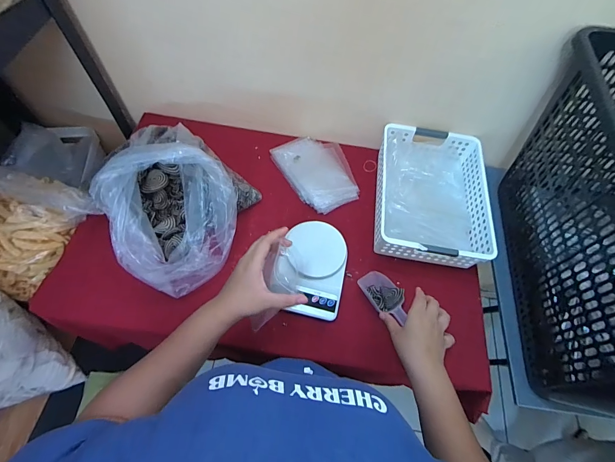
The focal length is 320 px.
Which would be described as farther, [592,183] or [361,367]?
[361,367]

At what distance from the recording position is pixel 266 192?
684 mm

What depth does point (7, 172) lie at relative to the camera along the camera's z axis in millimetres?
585

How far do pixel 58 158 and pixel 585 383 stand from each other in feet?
3.640

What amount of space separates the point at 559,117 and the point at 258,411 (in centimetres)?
61.0

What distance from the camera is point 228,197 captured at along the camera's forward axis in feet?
1.887

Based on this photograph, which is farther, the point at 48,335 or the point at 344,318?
the point at 48,335

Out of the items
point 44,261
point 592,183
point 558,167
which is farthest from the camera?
point 44,261

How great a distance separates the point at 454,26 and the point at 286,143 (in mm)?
400

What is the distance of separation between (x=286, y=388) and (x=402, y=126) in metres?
0.600

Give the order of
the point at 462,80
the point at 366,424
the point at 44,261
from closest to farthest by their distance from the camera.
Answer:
the point at 366,424
the point at 44,261
the point at 462,80

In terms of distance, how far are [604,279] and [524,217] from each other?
8.10 inches

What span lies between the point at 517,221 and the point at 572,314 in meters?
0.212

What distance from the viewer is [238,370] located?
319 millimetres

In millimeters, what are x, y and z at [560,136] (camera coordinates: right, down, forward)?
(395, -148, 510)

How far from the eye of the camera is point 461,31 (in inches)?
23.83

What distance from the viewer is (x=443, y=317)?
50.5cm

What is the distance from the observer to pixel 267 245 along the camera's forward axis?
433mm

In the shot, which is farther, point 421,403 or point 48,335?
point 48,335

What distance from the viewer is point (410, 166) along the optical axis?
27.13 inches

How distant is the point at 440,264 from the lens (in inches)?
25.17

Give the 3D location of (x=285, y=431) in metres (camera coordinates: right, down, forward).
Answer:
(-0.018, 0.162, 0.257)

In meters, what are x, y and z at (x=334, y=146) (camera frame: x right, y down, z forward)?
(0.062, -0.197, 0.747)
